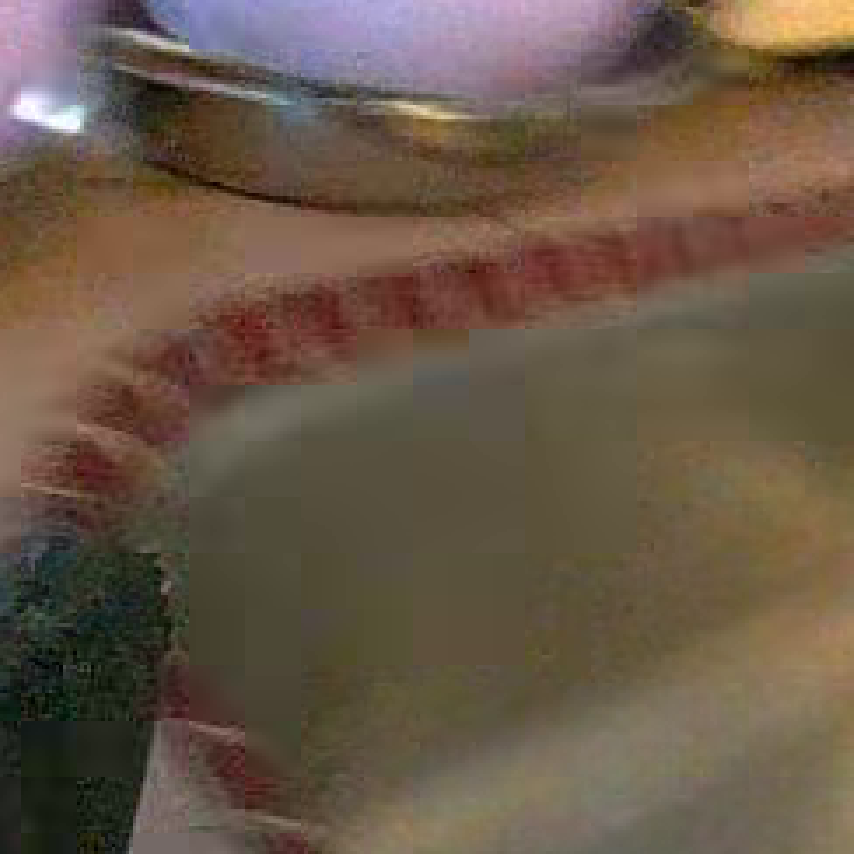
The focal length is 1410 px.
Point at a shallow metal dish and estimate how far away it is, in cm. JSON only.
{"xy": [232, 127], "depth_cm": 31.7}
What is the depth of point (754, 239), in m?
0.360
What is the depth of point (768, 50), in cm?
42.0
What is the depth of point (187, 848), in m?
0.160
